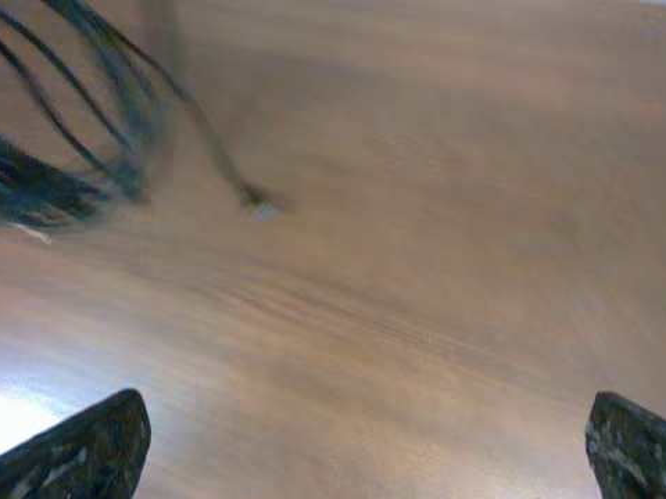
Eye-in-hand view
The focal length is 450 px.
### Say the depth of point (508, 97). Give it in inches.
About 17.0 inches.

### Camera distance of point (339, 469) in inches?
About 15.1 inches.

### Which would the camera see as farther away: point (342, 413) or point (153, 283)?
Point (153, 283).

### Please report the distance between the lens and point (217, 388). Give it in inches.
About 16.6 inches.

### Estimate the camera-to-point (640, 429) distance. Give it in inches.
About 2.9 inches.

